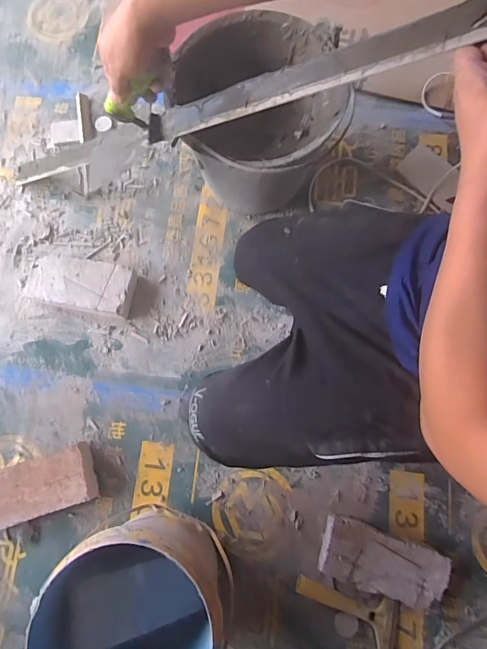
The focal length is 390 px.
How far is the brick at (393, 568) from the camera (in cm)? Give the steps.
Edges: (322, 540), (446, 588)
Physical size ≈ 24.3 cm
Size in pixels = √((446 − 322)² + (588 − 540)²) = 133 px
Depth = focal length × physical size ÷ size in pixels = 390 × 24.3 ÷ 133 = 71.3 cm
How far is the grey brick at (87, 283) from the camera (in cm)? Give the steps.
Edges: (28, 276), (134, 294)
Physical size ≈ 23.1 cm
Size in pixels = √((134 − 28)² + (294 − 276)²) = 108 px
Depth = focal length × physical size ÷ size in pixels = 390 × 23.1 ÷ 108 = 83.4 cm
